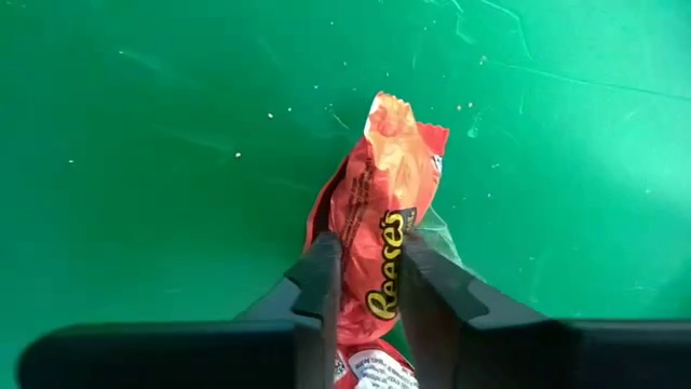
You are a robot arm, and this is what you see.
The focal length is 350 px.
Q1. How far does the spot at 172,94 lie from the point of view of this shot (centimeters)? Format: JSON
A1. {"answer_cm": 9.5}

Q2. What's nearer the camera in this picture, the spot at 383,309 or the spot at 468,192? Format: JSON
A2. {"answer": "spot at 383,309"}

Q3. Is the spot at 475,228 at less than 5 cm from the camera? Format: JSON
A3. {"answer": false}

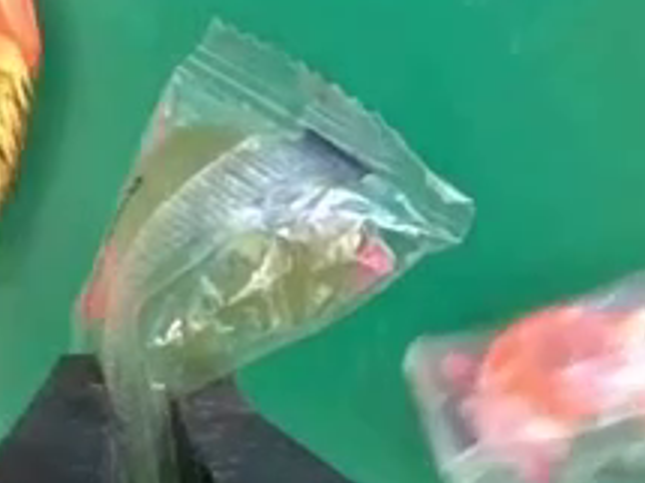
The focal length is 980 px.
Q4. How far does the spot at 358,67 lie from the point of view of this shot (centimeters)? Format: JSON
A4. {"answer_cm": 17.1}

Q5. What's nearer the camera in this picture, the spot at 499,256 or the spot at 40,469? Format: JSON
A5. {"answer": "spot at 40,469"}

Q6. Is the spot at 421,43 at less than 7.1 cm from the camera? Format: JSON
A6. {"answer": false}

